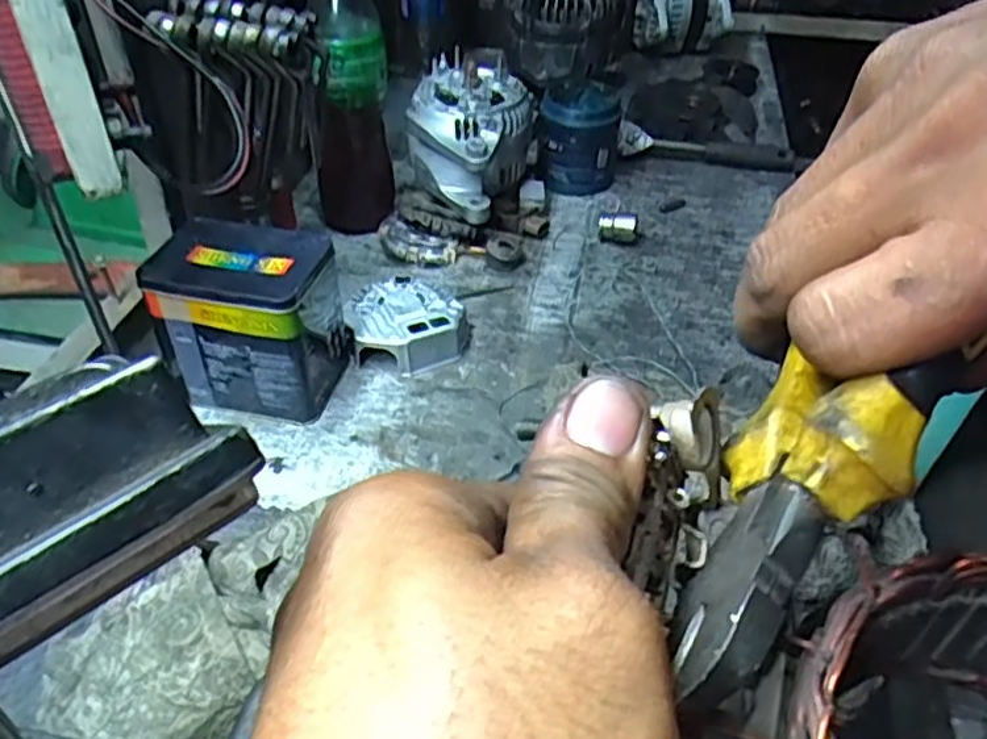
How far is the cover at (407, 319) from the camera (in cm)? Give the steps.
Endpoints: (346, 324), (470, 324)
Actual size ≈ 11.1 cm
Size in pixels = 470 - 346 = 124 px
Focal length ≈ 780 px
Depth = focal length * actual size / size in pixels = 780 * 11.1 / 124 = 69.8 cm
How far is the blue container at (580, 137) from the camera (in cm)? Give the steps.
Endpoints: (580, 80), (580, 196)
Actual size ≈ 13.5 cm
Size in pixels = 196 - 80 = 116 px
Depth = focal length * actual size / size in pixels = 780 * 13.5 / 116 = 90.8 cm
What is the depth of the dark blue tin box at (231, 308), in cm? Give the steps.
Endpoints: (146, 306), (342, 306)
Actual size ≈ 15.9 cm
Size in pixels = 342 - 146 = 196 px
Depth = focal length * actual size / size in pixels = 780 * 15.9 / 196 = 63.3 cm
